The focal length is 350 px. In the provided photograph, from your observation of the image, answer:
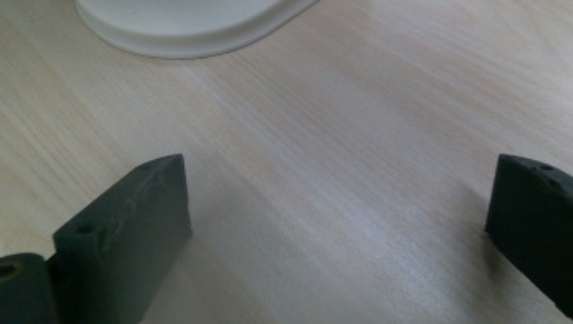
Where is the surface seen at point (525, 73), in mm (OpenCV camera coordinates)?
(89, -33, 124)

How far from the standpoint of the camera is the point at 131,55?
0.136m

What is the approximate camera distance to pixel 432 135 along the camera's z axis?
0.375 ft

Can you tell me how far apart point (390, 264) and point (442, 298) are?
0.62 inches

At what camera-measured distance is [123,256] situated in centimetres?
6.3

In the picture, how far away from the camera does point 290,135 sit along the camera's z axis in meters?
0.117

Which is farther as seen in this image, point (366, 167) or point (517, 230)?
point (366, 167)

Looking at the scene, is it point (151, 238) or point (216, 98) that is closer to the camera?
point (151, 238)

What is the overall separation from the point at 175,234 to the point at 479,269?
82 millimetres

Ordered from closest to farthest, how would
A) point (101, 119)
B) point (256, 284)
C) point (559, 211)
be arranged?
point (559, 211) < point (256, 284) < point (101, 119)

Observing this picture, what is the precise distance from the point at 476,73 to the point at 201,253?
0.113 meters

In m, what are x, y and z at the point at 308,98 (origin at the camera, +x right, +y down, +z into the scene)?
(0.008, -0.023, 0.123)

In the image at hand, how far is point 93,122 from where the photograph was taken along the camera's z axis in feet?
0.405

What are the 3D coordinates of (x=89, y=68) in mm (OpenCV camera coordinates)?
(-73, -35, 134)

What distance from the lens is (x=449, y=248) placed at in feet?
0.322

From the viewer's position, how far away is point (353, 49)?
0.133m

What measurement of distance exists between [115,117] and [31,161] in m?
0.029

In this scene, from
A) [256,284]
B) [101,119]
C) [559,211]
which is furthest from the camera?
[101,119]

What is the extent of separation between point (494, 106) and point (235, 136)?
0.090 m

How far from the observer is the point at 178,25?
0.432 ft

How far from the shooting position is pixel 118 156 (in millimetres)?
117

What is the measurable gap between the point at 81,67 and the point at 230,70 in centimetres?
5.6

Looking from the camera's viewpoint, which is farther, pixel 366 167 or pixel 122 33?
pixel 122 33
